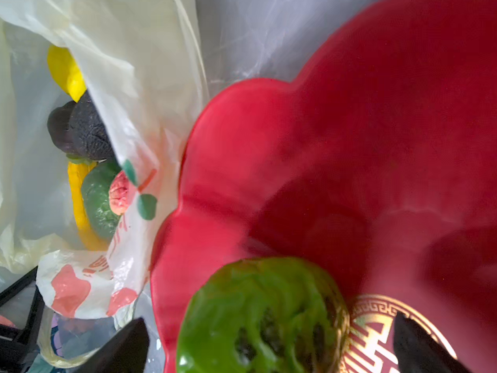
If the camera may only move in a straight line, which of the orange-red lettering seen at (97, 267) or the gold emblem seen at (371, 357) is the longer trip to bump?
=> the orange-red lettering
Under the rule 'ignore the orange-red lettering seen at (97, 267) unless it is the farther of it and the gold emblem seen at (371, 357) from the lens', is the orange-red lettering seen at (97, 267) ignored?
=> no
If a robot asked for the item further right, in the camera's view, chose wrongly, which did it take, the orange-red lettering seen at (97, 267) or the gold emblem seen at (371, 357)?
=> the orange-red lettering
